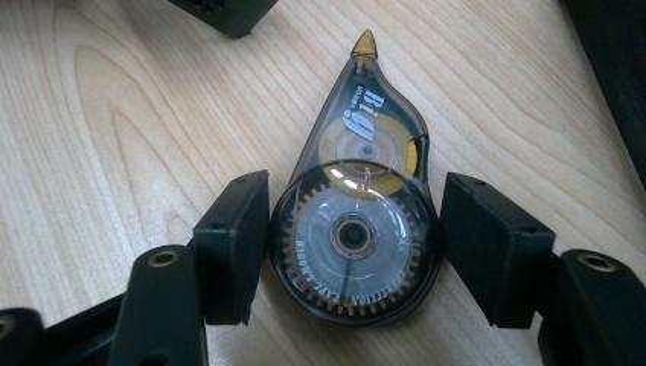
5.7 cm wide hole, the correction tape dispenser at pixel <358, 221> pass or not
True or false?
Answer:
true
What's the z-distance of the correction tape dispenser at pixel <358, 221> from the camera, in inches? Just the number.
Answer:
3.2
